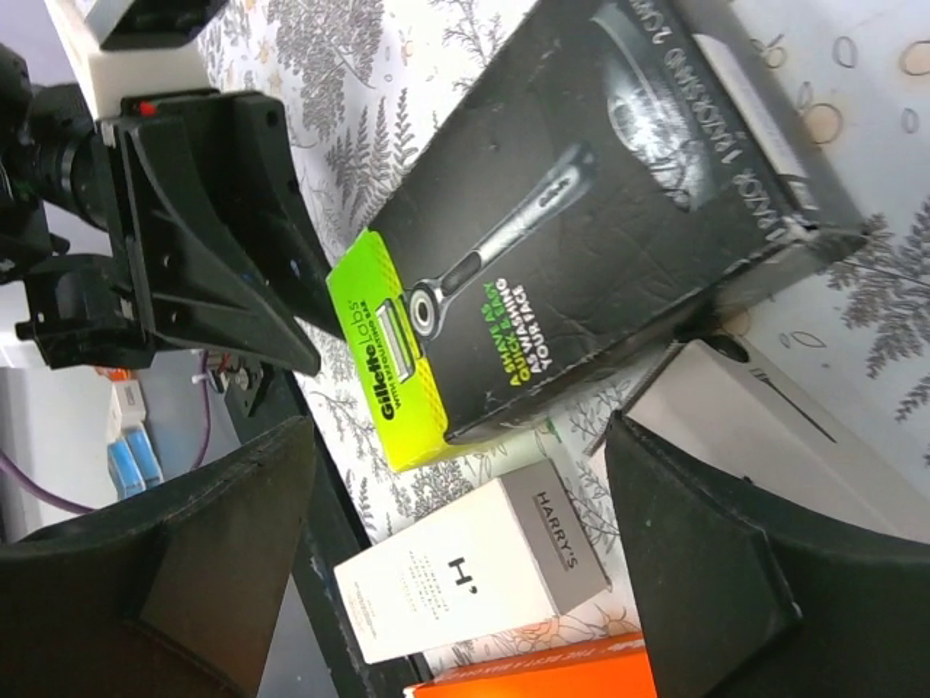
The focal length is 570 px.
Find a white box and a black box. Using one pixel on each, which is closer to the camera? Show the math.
White box: at (502, 560), depth ≈ 22.5 cm
Black box: at (605, 195), depth ≈ 15.1 cm
Compare the depths: 15.1 < 22.5
Closer: black box
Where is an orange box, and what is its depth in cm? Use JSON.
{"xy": [612, 665], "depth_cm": 20.2}
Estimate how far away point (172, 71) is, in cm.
24.0
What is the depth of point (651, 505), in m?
0.113
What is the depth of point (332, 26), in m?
0.339
